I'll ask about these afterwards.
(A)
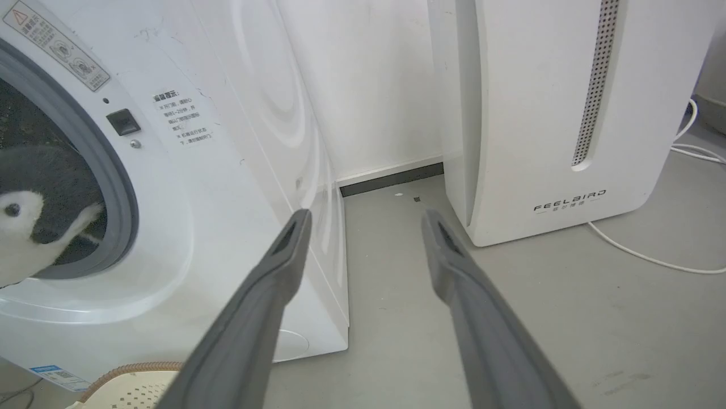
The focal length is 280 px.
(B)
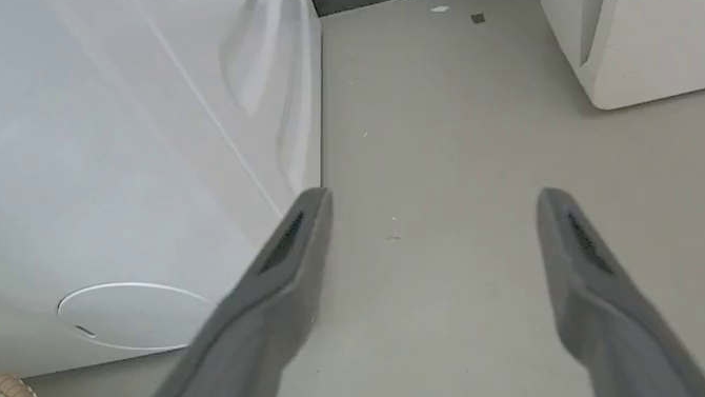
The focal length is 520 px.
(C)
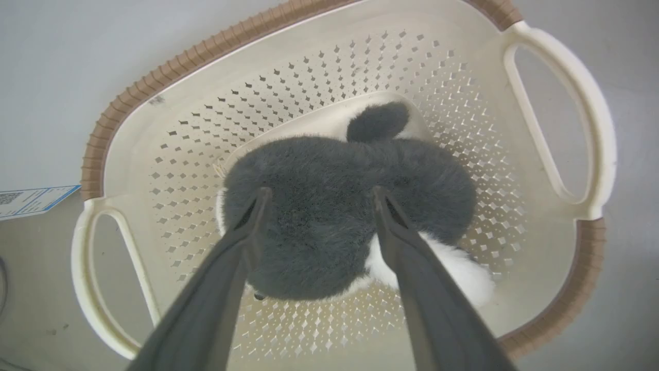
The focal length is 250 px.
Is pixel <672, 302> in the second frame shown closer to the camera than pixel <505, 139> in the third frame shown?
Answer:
nope
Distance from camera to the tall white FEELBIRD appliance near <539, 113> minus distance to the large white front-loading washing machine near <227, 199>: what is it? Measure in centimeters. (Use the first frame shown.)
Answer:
12.6 centimetres
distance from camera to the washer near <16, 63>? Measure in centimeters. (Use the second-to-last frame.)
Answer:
23.3 centimetres
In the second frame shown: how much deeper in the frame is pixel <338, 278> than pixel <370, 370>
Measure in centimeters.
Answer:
6.5 centimetres
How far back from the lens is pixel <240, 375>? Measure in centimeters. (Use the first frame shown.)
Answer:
5.6 centimetres
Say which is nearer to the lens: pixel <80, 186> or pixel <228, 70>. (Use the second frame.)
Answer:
pixel <80, 186>
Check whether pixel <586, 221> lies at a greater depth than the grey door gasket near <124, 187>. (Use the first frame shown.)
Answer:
yep
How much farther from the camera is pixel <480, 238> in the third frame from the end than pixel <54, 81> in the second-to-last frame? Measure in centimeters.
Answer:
35.4 centimetres
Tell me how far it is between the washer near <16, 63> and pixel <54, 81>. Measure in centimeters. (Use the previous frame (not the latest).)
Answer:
1.5 centimetres
